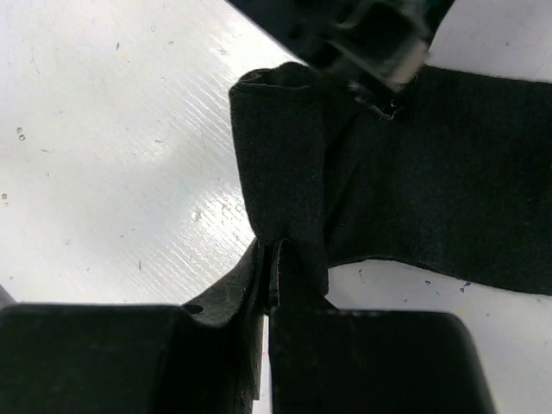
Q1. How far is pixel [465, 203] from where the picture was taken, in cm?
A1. Estimated at 15.0cm.

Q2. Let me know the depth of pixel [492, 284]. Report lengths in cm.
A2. Estimated at 14.8cm.

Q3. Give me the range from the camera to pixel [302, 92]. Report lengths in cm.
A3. Pixel [302, 92] sits about 14.2cm away.

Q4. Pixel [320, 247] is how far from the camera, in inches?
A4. Roughly 6.1in.

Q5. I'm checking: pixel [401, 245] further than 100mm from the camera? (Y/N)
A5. Y

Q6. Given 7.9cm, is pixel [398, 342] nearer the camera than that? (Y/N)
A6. Y

